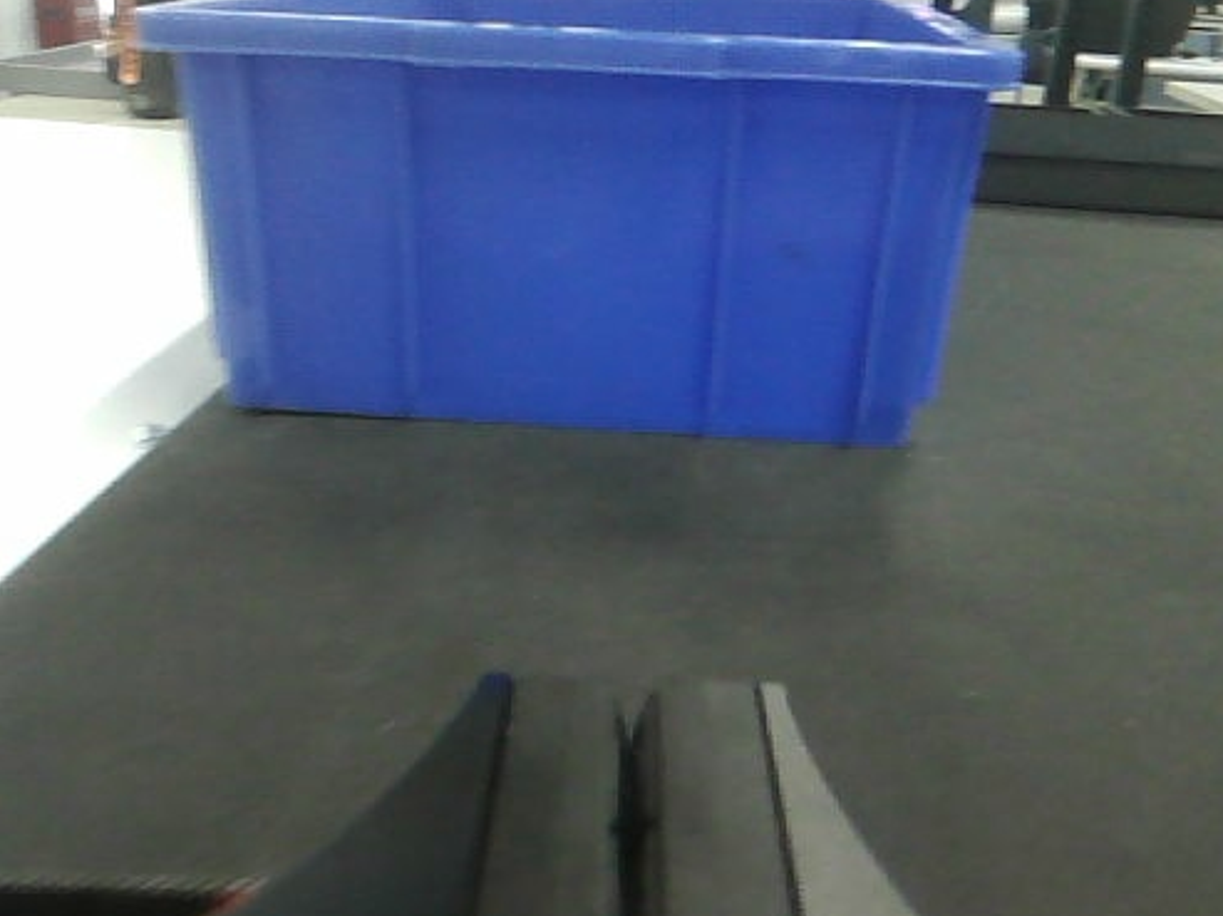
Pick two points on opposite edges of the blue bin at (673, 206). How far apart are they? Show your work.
Physical size ≈ 31.2 cm
Endpoints: (199, 179), (962, 224)
Apparent size = √((962 − 199)² + (224 − 179)²) = 764 px
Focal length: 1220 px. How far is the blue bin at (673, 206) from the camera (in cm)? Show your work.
Distance = focal length × physical size ÷ apparent size = 1220 × 31.2 ÷ 764 = 49.8 cm
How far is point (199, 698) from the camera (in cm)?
35.7
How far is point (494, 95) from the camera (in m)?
0.475
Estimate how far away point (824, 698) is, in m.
0.368
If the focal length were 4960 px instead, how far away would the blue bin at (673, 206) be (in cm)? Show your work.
Distance = focal length × physical size ÷ apparent size = 4960 × 31.2 ÷ 764 = 202.6 cm
